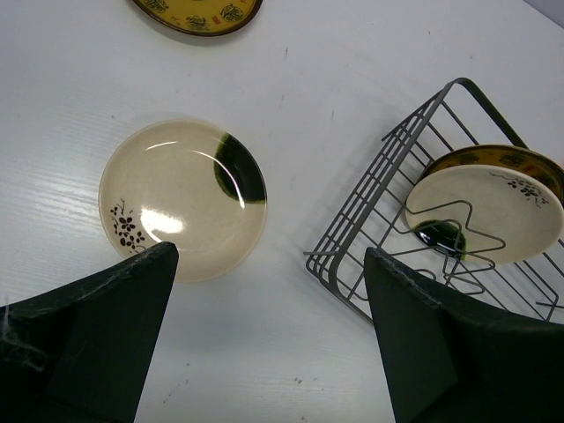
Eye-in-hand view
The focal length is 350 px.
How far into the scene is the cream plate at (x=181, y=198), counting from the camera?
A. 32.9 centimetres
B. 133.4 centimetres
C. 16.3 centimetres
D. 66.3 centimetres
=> A.
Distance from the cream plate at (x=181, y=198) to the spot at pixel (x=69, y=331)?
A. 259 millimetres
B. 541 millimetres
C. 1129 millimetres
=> A.
